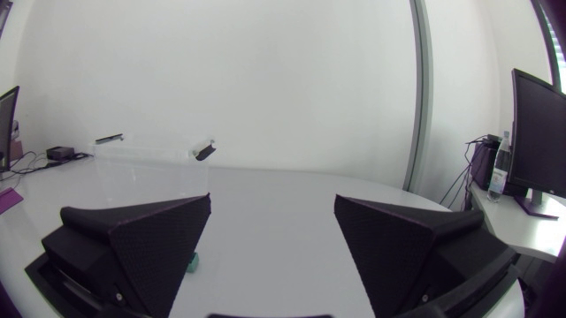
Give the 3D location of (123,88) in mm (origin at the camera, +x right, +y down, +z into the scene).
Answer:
(-705, -280, 710)

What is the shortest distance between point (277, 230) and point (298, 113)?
0.50 meters

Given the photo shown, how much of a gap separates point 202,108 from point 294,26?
49.8 cm

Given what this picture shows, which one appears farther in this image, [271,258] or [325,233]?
[325,233]

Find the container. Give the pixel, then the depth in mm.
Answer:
(145,163), 311 mm

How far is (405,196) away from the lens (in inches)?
22.14

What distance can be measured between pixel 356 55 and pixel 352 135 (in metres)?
0.35

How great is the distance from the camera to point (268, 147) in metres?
0.80

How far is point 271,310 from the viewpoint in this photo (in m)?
0.20

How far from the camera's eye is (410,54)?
28.93 inches

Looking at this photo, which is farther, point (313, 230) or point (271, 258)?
point (313, 230)

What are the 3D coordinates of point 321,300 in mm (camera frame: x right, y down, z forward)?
(65, 214, 218)

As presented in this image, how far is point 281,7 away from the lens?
0.68 meters

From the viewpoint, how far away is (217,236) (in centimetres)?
36.4

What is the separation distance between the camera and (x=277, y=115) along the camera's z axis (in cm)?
77.5

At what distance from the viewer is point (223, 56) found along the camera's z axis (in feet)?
2.35

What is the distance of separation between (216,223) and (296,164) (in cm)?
47.8

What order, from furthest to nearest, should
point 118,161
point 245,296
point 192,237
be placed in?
point 118,161
point 245,296
point 192,237

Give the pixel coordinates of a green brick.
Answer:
(194, 261)
